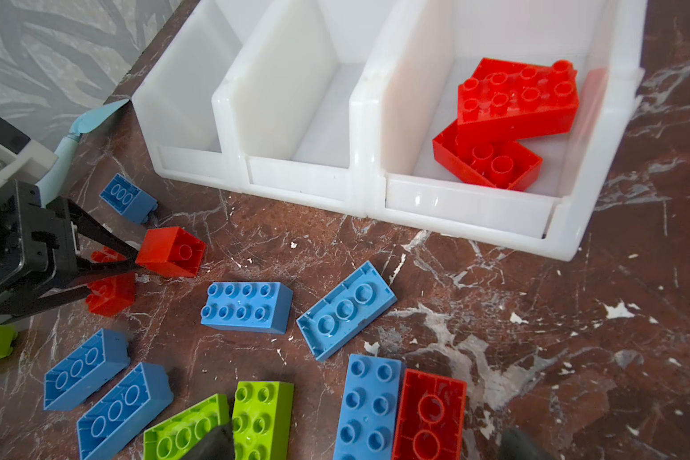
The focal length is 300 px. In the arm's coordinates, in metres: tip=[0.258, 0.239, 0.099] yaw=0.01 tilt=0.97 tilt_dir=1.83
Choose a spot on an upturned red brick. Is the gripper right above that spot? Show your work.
Upturned red brick: pixel (427, 444)
Going straight down, the gripper lands at: (405, 435)
Offset right in the picture ≈ 0.010 m
Offset up in the picture ≈ -0.003 m
Picture right, in the arm's axes = (cos(yaw), sin(yaw)) = (cos(0.01), sin(0.01)) = (1.000, 0.010)
Picture up, in the arm's axes = (-sin(yaw), cos(yaw)) = (-0.010, 1.000)
Move = offset right × picture right + offset up × picture up = 0.010 × (1.000, 0.010) + (-0.003) × (-0.010, 1.000) = (0.010, -0.003) m
Goal = tip + move = (0.258, 0.239) + (0.010, -0.003) = (0.268, 0.236) m
Distance to move = √(0.010² + (-0.003)²) = 0.010 m
Lined up (within 0.02 m)? 0.010 < 0.02, so yes
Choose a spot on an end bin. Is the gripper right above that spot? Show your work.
End bin: pixel (463, 208)
Going straight down, the gripper lands at: (405, 435)
Offset right in the picture ≈ 0.045 m
Offset up in the picture ≈ 0.107 m
Picture right, in the arm's axes = (cos(yaw), sin(yaw)) = (cos(0.01), sin(0.01)) = (1.000, 0.010)
Picture up, in the arm's axes = (-sin(yaw), cos(yaw)) = (-0.010, 1.000)
Move = offset right × picture right + offset up × picture up = 0.045 × (1.000, 0.010) + 0.107 × (-0.010, 1.000) = (0.044, 0.107) m
Goal = tip + move = (0.258, 0.239) + (0.044, 0.107) = (0.302, 0.346) m
Distance to move = √(0.044² + 0.107²) = 0.116 m
Lined up (within 0.02 m)? 0.116 ≥ 0.02, so no
